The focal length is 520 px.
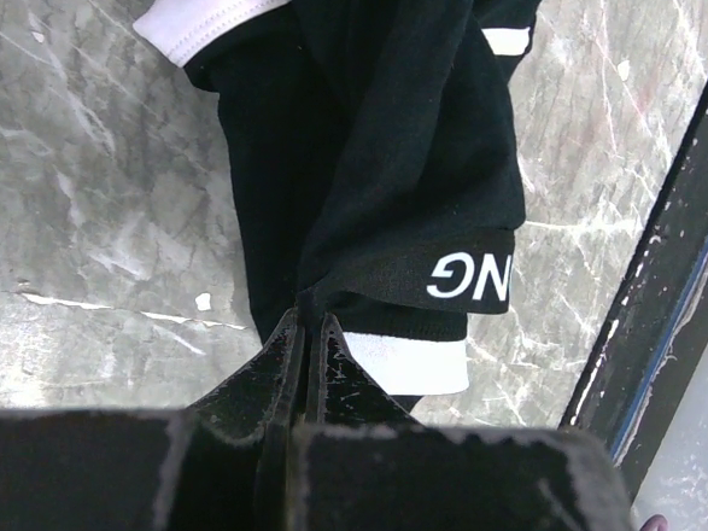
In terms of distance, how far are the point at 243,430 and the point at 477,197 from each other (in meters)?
0.11

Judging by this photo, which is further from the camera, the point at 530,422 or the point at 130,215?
the point at 530,422

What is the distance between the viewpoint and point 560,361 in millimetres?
328

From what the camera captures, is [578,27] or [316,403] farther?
[578,27]

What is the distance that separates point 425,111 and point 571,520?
12.6cm

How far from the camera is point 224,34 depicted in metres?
0.15

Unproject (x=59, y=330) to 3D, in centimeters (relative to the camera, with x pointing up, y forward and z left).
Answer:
(-2.3, 18.3, 10.6)

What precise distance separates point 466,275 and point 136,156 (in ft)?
0.39

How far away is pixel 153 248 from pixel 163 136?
0.04 metres

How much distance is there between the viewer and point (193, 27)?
0.15m

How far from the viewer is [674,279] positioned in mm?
356

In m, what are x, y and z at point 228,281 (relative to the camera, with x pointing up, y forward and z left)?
(-0.007, 0.208, 0.050)

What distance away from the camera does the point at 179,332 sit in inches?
8.04

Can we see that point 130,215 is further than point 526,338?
No

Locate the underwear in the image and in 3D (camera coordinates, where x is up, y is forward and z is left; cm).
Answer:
(393, 151), at (3.1, 14.0, -1.1)

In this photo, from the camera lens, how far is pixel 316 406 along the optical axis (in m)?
0.08

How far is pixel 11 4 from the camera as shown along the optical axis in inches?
5.86

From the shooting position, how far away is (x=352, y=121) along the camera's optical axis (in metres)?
0.16
